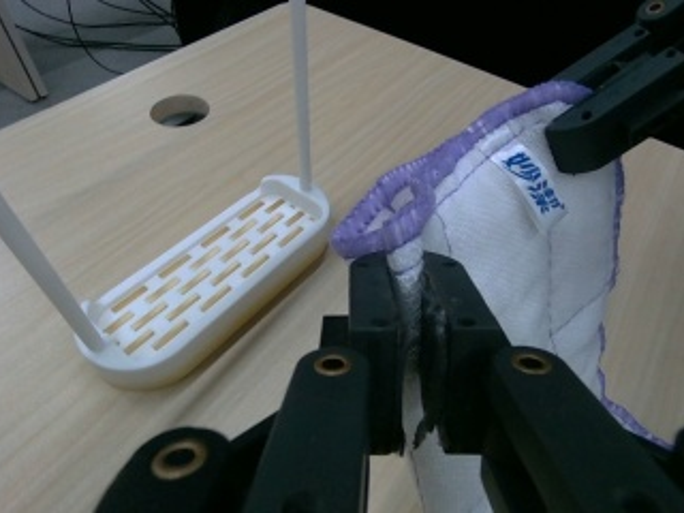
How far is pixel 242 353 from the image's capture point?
0.26 meters

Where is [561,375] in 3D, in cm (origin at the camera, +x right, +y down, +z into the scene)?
(3.1, 1.7, 6.4)

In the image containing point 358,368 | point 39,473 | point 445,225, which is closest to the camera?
point 358,368

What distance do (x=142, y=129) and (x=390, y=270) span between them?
353 millimetres

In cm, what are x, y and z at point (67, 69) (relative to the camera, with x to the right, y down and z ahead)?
(-90.4, -61.8, 156.9)

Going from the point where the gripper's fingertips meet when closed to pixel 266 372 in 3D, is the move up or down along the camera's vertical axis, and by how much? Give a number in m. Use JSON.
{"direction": "down", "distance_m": 0.056}

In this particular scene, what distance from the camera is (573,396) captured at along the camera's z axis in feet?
0.20

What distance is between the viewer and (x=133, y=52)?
1.66 metres

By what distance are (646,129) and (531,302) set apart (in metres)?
0.06

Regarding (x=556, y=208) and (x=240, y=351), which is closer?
(x=556, y=208)

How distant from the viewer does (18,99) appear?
1.45 m

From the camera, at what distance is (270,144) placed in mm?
383

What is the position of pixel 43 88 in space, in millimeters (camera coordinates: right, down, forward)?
(-905, -511, 1450)

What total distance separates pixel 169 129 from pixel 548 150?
0.34m

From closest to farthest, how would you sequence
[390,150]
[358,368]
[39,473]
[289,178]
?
[358,368], [39,473], [289,178], [390,150]

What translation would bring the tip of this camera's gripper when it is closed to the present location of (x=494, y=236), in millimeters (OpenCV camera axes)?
(24, -13, 5)

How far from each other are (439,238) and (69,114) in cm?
39.7

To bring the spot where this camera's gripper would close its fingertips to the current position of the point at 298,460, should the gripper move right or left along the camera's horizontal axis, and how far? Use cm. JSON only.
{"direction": "left", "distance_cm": 2.0}

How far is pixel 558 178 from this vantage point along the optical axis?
0.434 ft

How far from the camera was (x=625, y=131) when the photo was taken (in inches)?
5.24

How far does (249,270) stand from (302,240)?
0.04 meters

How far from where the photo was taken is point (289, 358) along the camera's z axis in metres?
0.26

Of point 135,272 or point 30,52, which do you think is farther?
point 30,52

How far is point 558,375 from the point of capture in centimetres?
6.4

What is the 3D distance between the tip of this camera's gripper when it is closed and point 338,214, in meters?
0.23

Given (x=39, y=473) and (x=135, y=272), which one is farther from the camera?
(x=135, y=272)

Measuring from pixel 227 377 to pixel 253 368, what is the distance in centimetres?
1.4
